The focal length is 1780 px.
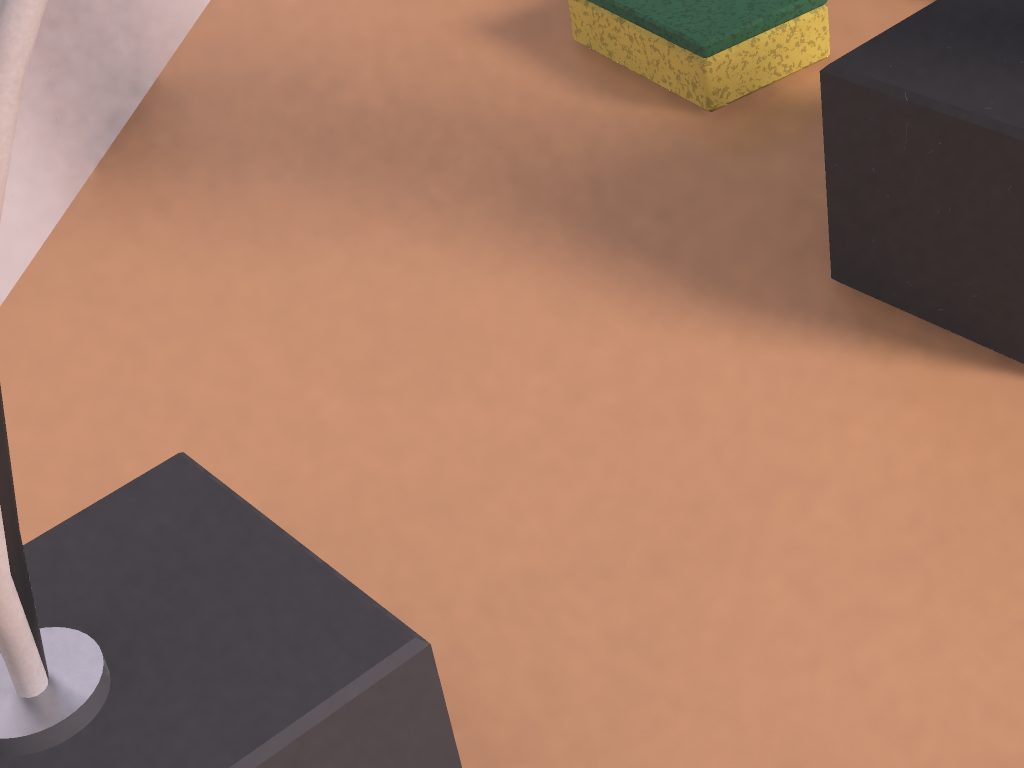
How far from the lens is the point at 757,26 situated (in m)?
0.638

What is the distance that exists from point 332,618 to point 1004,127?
22.5 cm

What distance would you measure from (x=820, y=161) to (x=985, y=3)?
10.1cm

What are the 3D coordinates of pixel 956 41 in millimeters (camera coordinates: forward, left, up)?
(504, -126, 97)

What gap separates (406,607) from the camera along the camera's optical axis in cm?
46.3

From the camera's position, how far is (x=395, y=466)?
0.510 meters

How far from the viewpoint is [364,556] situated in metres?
0.481

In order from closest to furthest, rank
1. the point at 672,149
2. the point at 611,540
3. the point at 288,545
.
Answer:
1. the point at 288,545
2. the point at 611,540
3. the point at 672,149

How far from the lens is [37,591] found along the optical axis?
0.382 meters

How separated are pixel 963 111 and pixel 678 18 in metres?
0.195

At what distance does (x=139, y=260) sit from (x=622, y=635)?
10.39 inches

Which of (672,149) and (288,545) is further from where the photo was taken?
(672,149)

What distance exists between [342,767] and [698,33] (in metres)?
0.363

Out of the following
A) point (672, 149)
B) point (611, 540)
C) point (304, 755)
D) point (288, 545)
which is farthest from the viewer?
point (672, 149)

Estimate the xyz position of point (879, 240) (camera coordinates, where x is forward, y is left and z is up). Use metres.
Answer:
(0.522, -0.108, 0.042)

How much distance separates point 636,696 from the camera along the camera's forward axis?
0.426 m

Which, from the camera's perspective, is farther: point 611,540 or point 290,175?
point 290,175

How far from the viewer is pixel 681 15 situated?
650 mm

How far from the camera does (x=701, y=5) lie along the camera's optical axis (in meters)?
0.654

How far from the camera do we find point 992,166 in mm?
473

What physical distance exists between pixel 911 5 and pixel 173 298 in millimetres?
307

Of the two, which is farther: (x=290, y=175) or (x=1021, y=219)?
(x=290, y=175)

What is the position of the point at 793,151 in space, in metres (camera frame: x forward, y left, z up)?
(0.616, -0.097, 0.080)
